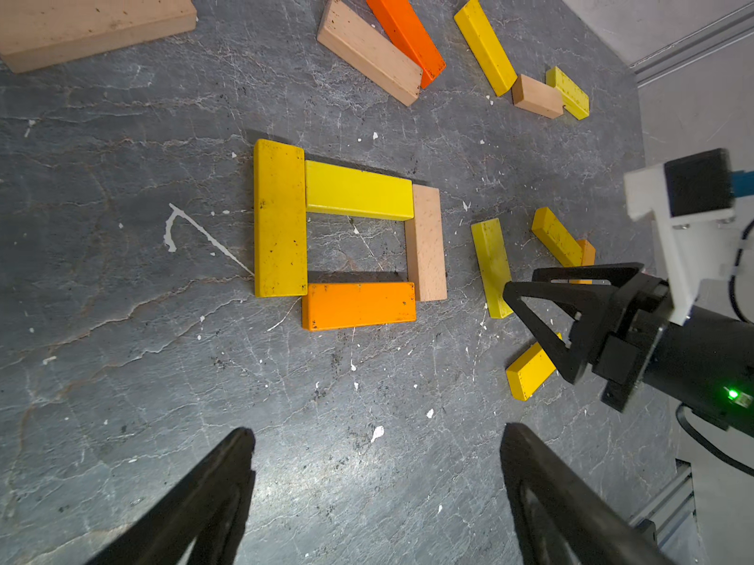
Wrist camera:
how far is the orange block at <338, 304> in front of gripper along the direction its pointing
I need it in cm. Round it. 11 centimeters
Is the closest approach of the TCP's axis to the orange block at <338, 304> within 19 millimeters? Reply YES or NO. NO
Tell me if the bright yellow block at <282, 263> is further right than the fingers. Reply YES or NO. NO
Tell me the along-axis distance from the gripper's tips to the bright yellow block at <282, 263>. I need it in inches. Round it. 4 inches
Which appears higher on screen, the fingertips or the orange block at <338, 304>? the orange block at <338, 304>
